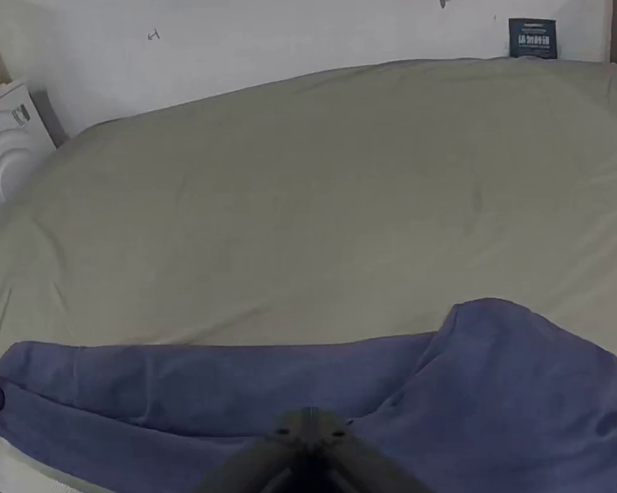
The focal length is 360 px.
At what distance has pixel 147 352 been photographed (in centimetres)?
32.4

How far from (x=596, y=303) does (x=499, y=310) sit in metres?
0.140

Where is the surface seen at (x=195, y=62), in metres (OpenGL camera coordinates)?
(-0.399, 0.650, -1.134)

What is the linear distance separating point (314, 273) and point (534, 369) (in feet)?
0.783

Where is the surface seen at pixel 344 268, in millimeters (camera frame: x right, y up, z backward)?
(38, -23, -380)

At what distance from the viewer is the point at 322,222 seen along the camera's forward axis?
1.464 feet

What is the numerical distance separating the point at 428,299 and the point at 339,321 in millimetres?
87

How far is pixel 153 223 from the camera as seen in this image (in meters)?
0.535

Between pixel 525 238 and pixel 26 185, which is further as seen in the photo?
pixel 26 185

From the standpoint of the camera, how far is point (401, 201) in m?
0.448

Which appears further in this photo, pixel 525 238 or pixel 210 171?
pixel 210 171

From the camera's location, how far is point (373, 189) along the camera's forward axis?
478 millimetres

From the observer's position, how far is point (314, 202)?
0.482 m

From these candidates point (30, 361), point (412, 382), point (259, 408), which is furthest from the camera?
point (30, 361)

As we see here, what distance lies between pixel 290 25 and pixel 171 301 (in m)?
1.002

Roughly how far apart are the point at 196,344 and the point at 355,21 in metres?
1.067

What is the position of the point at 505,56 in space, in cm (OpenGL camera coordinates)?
(64.9, 63.5, -98.1)

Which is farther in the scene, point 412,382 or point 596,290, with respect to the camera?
point 596,290

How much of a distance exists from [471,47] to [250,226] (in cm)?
100.9

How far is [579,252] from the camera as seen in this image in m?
0.323

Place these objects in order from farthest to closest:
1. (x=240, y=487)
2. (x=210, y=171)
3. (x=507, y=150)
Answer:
(x=210, y=171), (x=507, y=150), (x=240, y=487)

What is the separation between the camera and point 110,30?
106.3 cm

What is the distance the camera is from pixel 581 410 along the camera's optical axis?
0.550 ft
